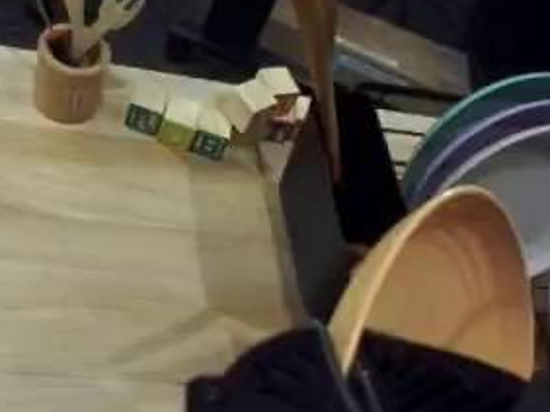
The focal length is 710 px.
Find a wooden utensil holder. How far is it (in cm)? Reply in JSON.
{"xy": [67, 84], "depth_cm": 58.4}
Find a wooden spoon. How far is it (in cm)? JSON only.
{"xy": [314, 10], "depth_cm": 48.2}
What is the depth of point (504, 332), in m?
0.237
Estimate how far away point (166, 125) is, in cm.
62.1
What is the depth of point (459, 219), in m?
0.229
